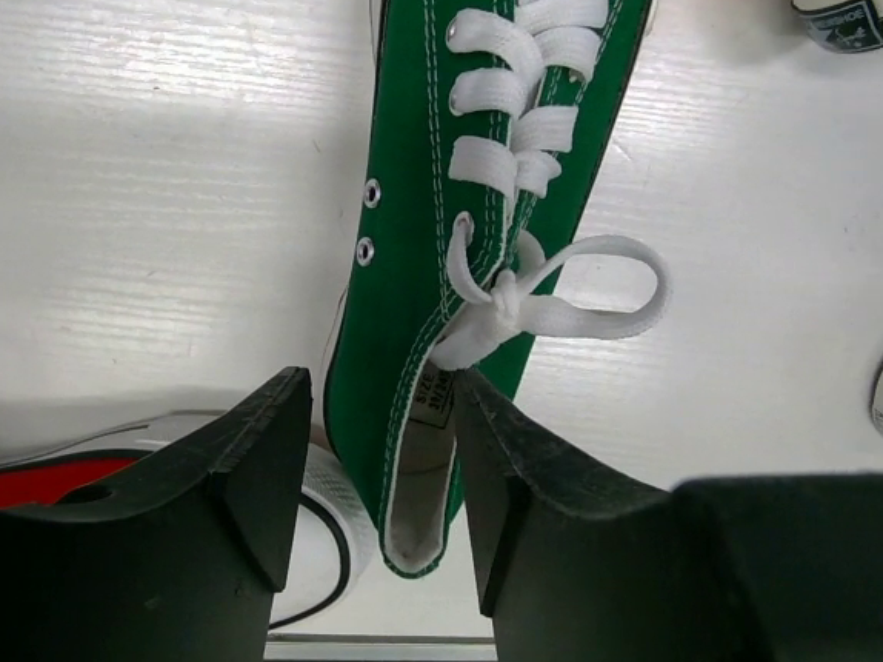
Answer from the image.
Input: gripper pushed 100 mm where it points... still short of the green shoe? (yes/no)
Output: no
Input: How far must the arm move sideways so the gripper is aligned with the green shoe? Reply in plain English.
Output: Measured sideways from the fingers, the position of the green shoe is 32 mm right.
